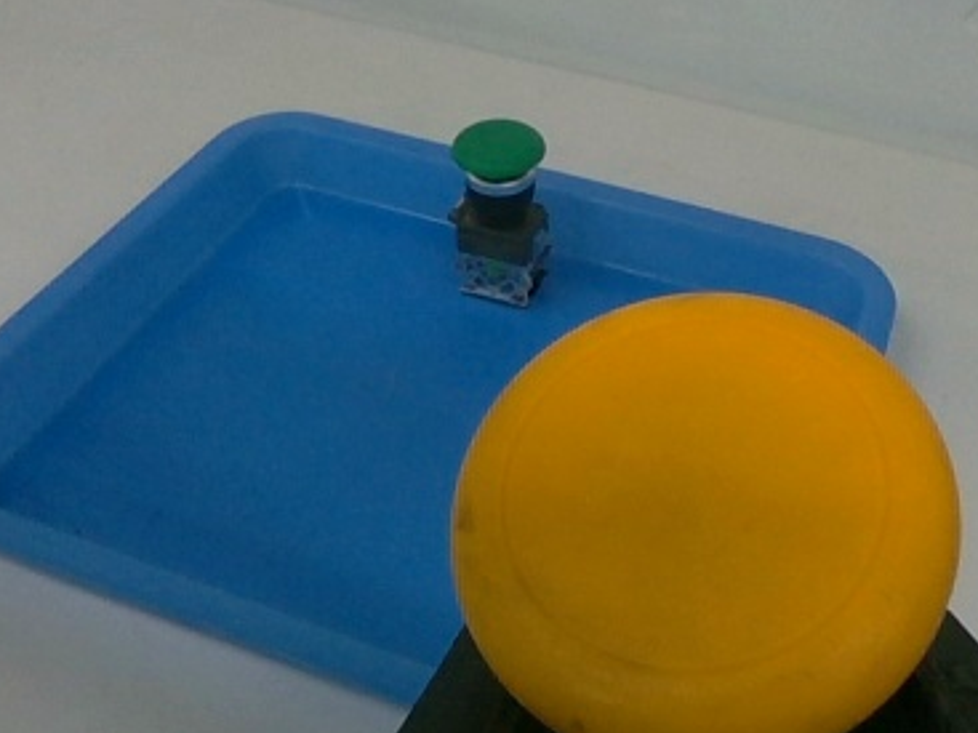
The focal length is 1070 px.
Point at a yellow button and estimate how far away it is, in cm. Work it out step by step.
Pixel: (707, 545)
Endpoints: (454, 533), (958, 533)
Size in the image = 958 - 454 = 504 px
Actual size ~ 3.5 cm
Distance = focal length * actual size / size in the image = 1070 * 3.5 / 504 = 7.4 cm
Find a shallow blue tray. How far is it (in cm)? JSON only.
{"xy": [217, 427], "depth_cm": 40.6}
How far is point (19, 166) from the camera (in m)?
0.533
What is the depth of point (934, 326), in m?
0.466
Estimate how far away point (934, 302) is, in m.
0.477
